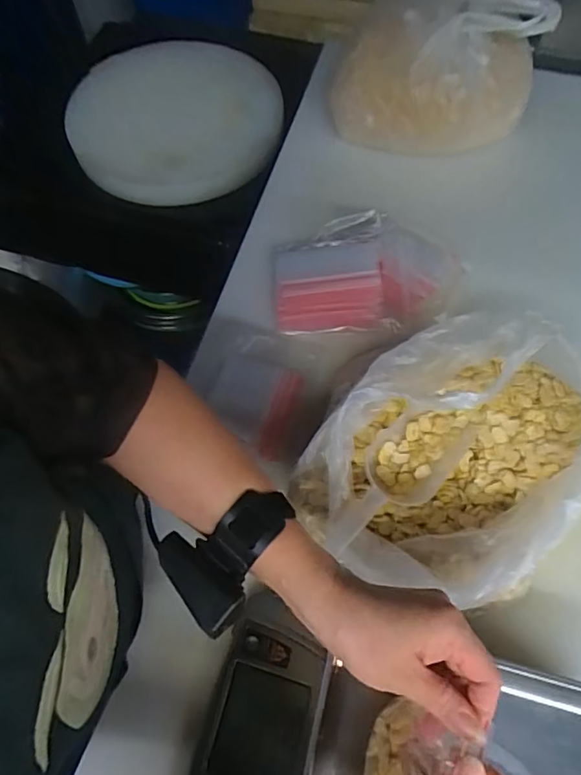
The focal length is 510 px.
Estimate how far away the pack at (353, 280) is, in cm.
70.8
